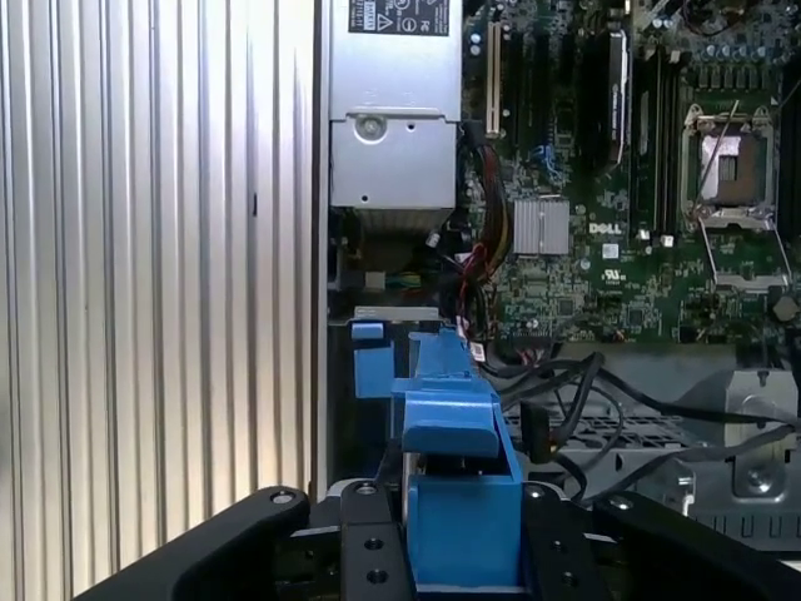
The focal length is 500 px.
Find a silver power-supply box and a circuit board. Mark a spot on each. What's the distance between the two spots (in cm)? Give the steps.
Silver power-supply box: at (396, 49), depth ≈ 24.4 cm
Circuit board: at (646, 284), depth ≈ 40.3 cm
Difference in the image plane ≈ 23.1 cm
Depth difference = 40.3 - 24.4 = 15.9 cm
Distance = √(difference in the image plane² + depth difference²) = √(23.1² + 15.9²) = 28.0 cm
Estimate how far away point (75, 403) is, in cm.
40.4
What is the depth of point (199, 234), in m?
0.406
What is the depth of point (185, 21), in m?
0.401
